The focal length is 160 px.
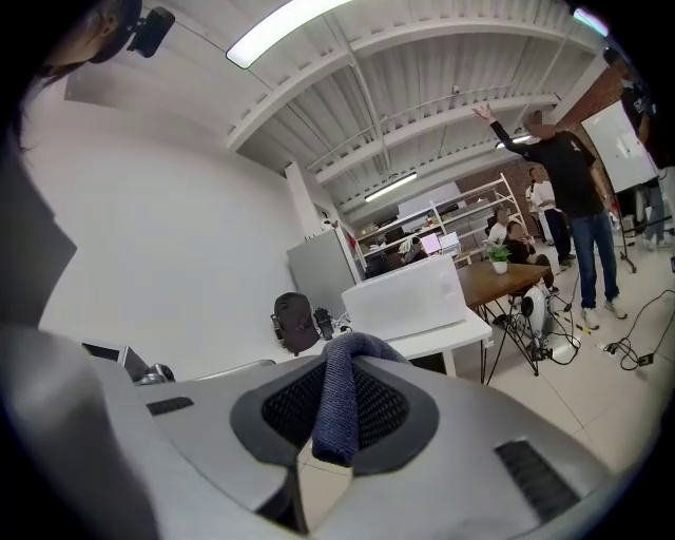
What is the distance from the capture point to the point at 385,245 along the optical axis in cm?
365.8

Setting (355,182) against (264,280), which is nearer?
(264,280)

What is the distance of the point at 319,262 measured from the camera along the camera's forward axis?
1340 mm

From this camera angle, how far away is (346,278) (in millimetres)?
1293

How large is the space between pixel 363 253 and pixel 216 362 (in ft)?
11.968

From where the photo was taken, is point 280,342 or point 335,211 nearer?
point 280,342

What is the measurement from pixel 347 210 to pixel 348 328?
379.2cm

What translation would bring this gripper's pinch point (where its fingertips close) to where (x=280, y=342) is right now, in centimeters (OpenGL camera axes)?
(-43.5, -48.5, -99.1)

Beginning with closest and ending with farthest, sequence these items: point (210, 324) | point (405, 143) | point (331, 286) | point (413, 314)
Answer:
point (413, 314) < point (210, 324) < point (331, 286) < point (405, 143)

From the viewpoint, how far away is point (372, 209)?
159.58 inches

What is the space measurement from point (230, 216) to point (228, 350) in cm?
98.1

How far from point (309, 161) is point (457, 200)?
331.5cm

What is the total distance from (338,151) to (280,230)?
1698 millimetres

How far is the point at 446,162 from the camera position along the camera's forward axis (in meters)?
2.970

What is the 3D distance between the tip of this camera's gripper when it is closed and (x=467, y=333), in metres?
0.550

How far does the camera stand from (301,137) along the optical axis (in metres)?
1.696

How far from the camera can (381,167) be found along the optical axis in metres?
2.933

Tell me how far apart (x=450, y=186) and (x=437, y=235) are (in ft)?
5.958

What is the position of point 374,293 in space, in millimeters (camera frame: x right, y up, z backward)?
(141, -90, -607)

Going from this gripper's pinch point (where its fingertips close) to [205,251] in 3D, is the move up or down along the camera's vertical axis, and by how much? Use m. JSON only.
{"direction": "up", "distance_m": 0.176}

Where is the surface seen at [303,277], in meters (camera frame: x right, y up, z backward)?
(-0.314, -0.063, -1.382)

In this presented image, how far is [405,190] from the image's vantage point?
3.689 m

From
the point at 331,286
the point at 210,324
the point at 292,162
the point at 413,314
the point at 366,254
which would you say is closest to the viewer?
the point at 413,314

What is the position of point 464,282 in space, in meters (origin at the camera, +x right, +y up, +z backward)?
(0.924, -0.083, -0.989)

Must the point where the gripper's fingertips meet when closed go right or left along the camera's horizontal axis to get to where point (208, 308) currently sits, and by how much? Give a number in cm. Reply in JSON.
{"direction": "left", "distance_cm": 74.5}

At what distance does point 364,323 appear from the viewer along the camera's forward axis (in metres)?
0.641

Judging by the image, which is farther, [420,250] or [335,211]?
[335,211]
